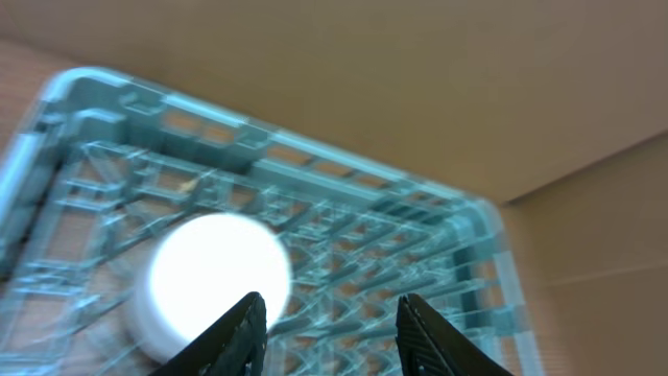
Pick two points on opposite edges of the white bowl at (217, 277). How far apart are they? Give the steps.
True span ≈ 11.7 cm
Edge pixels: (130, 307), (286, 253)
Span in pixels = √((286 - 130)² + (307 - 253)²) = 165 px
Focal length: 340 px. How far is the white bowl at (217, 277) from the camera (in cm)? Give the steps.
Depth = focal length · true span / span in pixels = 340 · 11.7 / 165 = 24.1 cm
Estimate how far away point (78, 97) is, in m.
0.252
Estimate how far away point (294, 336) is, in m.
0.325
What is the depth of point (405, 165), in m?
0.550
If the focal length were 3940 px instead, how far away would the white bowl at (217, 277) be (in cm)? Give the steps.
Depth = focal length · true span / span in pixels = 3940 · 11.7 / 165 = 279.4 cm
